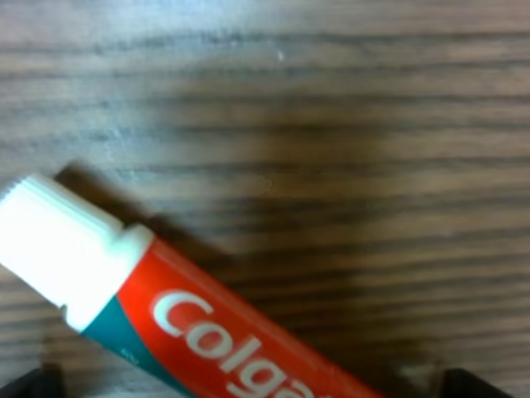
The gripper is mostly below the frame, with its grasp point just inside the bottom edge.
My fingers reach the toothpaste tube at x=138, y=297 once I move seventeen millimetres left, thirty-three millimetres up and twelve millimetres back.
